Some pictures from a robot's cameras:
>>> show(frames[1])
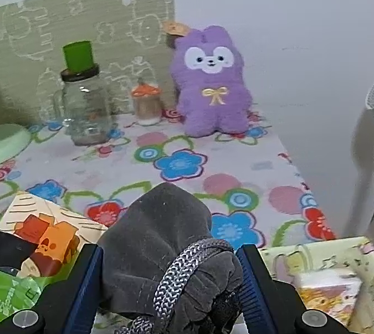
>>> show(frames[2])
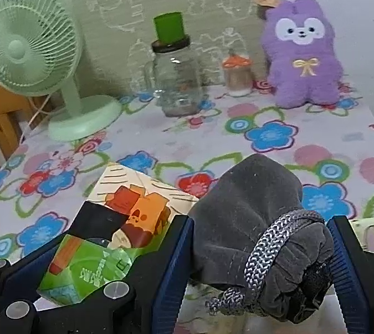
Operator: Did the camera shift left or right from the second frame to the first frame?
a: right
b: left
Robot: a
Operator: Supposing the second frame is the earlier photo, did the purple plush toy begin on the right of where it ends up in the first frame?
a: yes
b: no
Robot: a
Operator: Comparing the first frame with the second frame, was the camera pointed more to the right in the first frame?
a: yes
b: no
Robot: a
